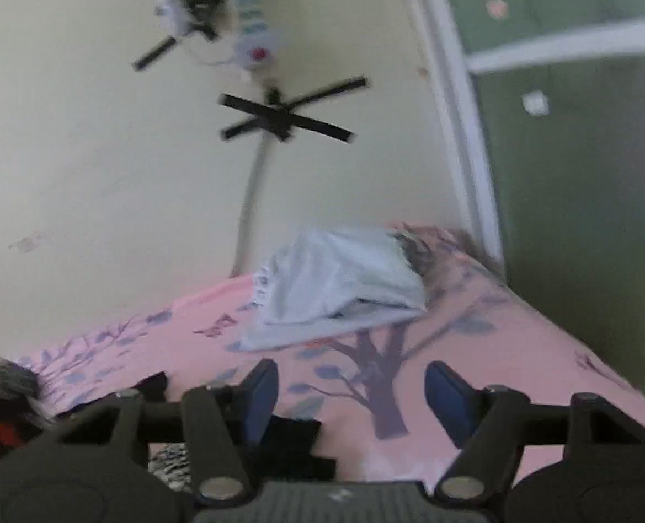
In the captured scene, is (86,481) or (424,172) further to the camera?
(424,172)

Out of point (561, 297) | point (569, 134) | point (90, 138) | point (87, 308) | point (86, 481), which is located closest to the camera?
point (86, 481)

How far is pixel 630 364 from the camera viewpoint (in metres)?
0.337

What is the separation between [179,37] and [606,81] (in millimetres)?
579

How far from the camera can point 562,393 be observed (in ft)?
0.862

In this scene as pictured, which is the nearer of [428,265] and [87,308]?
[428,265]

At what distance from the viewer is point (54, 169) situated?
59.1 cm

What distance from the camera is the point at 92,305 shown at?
0.687 meters

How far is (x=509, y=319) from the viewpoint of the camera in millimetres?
367

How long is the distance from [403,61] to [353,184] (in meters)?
0.221

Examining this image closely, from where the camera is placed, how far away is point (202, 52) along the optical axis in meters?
0.560

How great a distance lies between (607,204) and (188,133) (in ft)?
1.912

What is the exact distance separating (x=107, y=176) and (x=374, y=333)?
1.666 feet

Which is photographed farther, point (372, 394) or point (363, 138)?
point (363, 138)

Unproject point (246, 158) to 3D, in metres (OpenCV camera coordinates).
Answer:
(-0.121, -0.163, 0.625)

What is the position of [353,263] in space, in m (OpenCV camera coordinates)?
(0.040, 0.002, 0.520)

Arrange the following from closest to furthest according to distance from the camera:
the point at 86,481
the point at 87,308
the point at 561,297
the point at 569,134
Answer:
the point at 86,481 < the point at 569,134 < the point at 561,297 < the point at 87,308

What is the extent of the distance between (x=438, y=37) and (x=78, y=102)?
0.587 m

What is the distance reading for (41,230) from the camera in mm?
623

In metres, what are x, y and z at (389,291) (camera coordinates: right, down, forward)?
(0.074, 0.034, 0.448)

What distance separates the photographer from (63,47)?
521mm

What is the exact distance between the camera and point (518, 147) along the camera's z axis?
1.486ft

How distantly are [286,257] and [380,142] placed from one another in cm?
24.3
